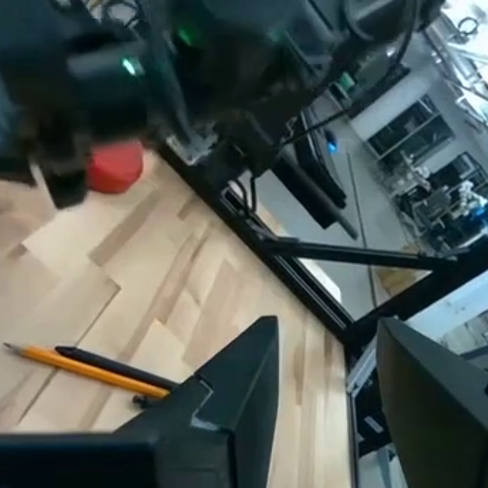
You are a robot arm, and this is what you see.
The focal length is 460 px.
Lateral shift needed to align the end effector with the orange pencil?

188 mm left.

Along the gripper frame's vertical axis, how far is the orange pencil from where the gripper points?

121 mm down.

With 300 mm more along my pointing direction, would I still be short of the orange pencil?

No.

